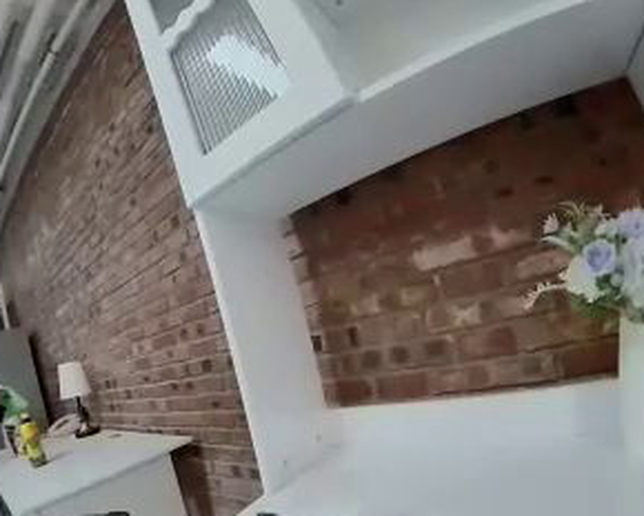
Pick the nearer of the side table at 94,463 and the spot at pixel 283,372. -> spot at pixel 283,372
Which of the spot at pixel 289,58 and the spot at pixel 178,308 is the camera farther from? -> spot at pixel 178,308
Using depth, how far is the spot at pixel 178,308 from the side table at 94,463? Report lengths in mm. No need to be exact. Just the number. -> 612
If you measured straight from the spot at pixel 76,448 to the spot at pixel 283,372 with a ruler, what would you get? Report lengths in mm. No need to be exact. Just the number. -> 1119
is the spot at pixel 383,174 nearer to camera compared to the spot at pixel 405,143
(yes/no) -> no
